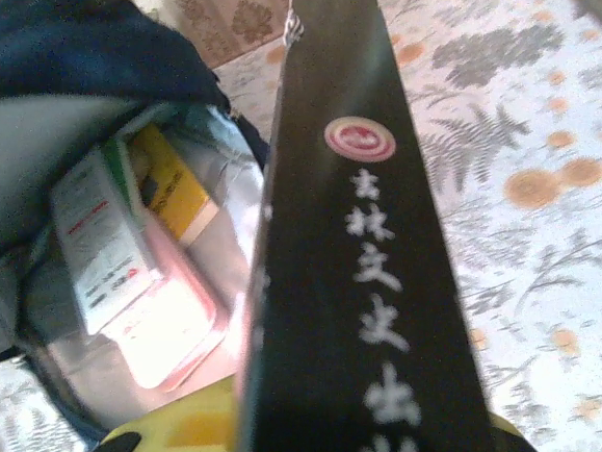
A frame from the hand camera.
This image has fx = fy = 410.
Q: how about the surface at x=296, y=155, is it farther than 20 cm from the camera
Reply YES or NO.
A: NO
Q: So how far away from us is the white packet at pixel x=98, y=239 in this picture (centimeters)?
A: 35.9
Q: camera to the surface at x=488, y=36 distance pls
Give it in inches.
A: 18.0
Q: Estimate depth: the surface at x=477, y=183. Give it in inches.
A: 14.6
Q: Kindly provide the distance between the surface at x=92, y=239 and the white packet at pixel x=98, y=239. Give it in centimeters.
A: 0.8
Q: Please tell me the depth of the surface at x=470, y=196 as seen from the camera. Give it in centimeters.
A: 36.7
